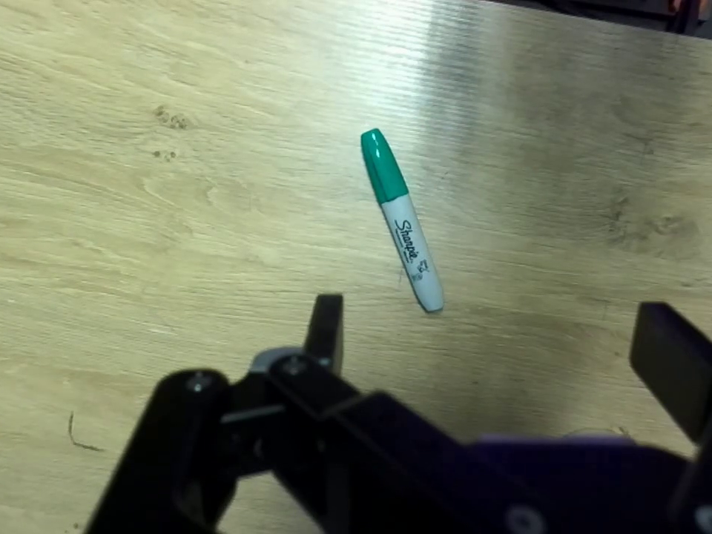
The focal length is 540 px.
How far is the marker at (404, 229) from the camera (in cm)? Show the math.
Physical size ≈ 13.9 cm
Opposite edges: (368, 131), (435, 310)
Apparent size = √((435 − 368)² + (310 − 131)²) = 191 px
Distance = focal length × physical size / apparent size = 540 × 13.9 / 191 = 39.3 cm
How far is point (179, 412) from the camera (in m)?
0.103
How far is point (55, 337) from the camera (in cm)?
43.6
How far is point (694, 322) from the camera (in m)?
0.407
